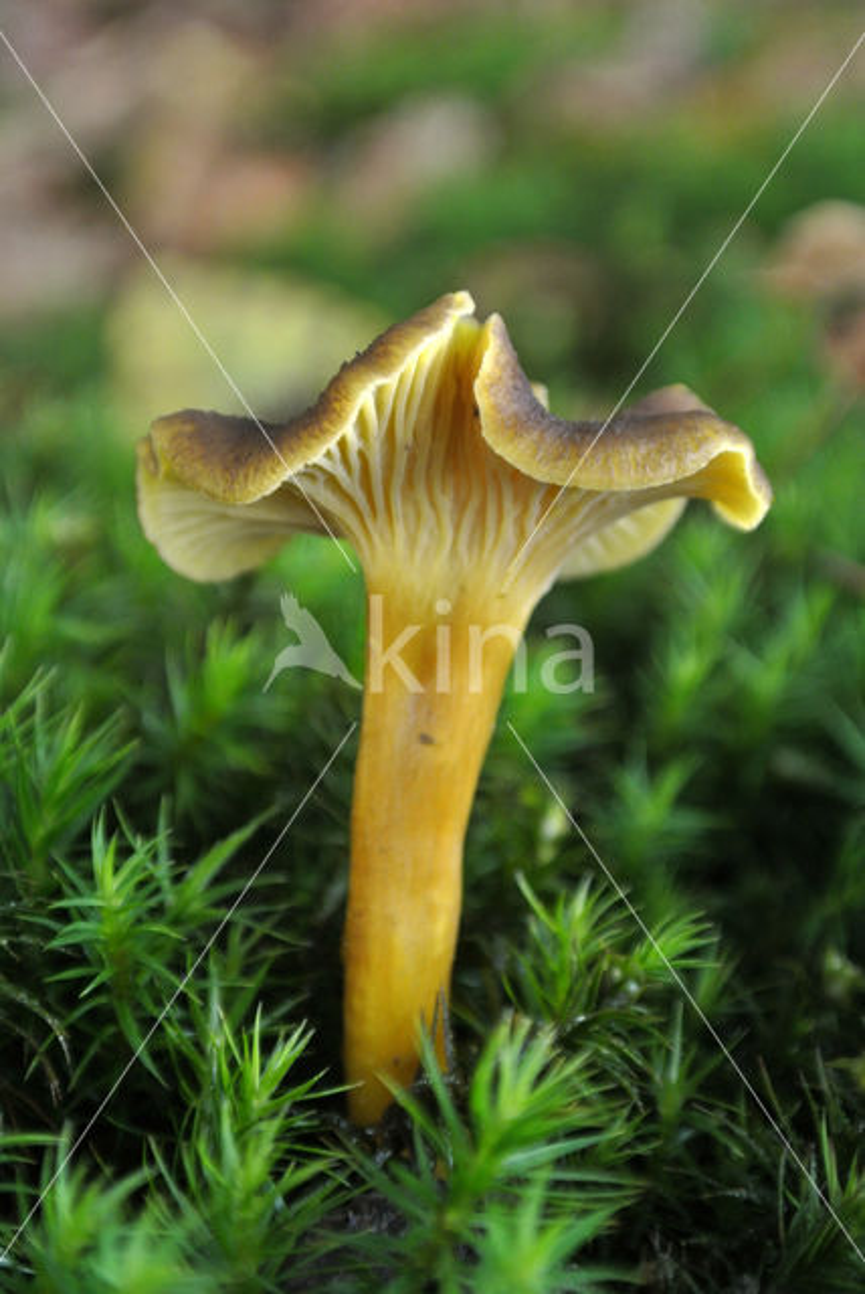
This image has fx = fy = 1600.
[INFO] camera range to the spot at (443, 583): 4.8 inches
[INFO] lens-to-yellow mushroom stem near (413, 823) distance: 4.8 inches
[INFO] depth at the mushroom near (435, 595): 4.8 inches
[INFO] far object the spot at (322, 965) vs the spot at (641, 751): the spot at (641, 751)
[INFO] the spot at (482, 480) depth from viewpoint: 4.7 inches
